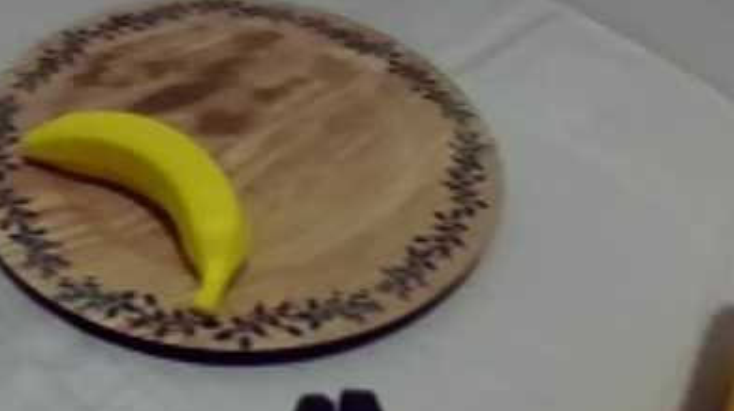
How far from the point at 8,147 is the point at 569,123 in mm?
356

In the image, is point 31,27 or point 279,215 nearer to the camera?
point 279,215

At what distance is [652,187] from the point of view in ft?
1.49

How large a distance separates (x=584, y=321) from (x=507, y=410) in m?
0.08

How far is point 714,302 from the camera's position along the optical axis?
390 millimetres

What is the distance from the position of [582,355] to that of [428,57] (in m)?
0.25

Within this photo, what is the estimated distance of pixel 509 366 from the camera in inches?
13.03

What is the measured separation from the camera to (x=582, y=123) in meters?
0.49

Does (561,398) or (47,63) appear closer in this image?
(561,398)

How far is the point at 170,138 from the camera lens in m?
0.35

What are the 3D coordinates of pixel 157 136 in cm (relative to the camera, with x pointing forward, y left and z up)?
(34.6, 10.2, 3.4)

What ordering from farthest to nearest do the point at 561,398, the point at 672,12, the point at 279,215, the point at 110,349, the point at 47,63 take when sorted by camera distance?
the point at 672,12 → the point at 47,63 → the point at 279,215 → the point at 561,398 → the point at 110,349

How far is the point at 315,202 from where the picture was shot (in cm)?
38.0

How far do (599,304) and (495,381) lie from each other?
0.09 metres

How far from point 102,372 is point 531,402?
19.0 centimetres

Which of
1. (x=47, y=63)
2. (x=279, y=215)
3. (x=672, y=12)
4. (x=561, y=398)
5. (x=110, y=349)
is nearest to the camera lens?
(x=110, y=349)

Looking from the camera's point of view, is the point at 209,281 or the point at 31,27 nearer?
the point at 209,281

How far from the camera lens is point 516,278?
1.224 ft

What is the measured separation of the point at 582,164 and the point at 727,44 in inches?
9.21

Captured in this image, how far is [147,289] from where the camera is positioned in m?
0.31

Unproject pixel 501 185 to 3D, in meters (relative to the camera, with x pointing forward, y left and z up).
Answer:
(0.403, -0.075, 0.011)

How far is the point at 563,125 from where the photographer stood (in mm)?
487

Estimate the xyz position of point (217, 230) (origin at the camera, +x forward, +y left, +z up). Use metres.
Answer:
(0.317, 0.066, -0.011)
